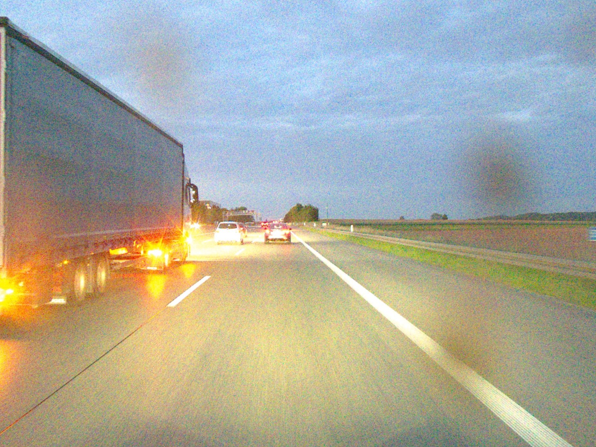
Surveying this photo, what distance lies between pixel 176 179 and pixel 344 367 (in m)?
14.9

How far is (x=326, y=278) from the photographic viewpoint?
17551 mm

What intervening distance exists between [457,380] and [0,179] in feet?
19.2

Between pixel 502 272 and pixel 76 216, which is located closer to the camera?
pixel 76 216

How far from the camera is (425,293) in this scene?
45.5 ft

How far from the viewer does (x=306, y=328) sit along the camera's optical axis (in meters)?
9.09

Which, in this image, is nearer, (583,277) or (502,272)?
(583,277)

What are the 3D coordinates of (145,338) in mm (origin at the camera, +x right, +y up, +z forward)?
(-1998, -1425, 8234)

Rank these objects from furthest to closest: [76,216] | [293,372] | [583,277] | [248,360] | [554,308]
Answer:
[583,277]
[554,308]
[76,216]
[248,360]
[293,372]

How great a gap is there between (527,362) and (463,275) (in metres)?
11.6

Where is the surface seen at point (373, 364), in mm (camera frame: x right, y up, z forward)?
(807, -1445, 6804)

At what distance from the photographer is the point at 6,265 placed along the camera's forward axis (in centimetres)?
808

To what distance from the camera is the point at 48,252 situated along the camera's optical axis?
30.7 ft

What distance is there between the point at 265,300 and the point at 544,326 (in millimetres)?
5191

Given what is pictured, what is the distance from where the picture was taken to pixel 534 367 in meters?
6.77

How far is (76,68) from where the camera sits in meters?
10.5

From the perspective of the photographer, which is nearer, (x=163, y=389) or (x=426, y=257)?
(x=163, y=389)

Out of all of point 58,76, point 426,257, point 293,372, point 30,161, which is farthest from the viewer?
point 426,257

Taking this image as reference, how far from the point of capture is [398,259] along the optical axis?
26444 millimetres

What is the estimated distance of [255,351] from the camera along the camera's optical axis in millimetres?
7536

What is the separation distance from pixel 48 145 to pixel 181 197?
12.0 m

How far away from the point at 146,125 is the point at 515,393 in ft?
39.6

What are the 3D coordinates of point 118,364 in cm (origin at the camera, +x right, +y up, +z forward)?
(-193, -144, 677)
